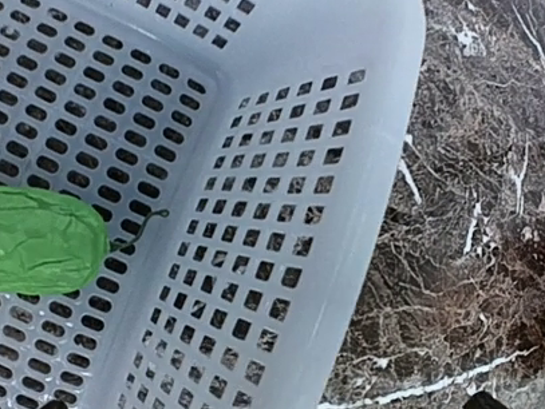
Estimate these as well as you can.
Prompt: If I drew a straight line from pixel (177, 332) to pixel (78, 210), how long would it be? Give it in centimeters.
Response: 6.0 centimeters

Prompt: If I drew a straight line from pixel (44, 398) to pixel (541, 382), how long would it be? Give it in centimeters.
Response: 37.8 centimeters

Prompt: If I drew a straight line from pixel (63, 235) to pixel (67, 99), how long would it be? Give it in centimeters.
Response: 7.3 centimeters

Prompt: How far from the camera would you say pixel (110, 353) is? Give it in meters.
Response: 0.193 meters

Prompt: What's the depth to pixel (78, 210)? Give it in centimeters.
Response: 16.3 centimeters

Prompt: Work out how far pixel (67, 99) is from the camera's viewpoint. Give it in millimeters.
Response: 192 millimeters

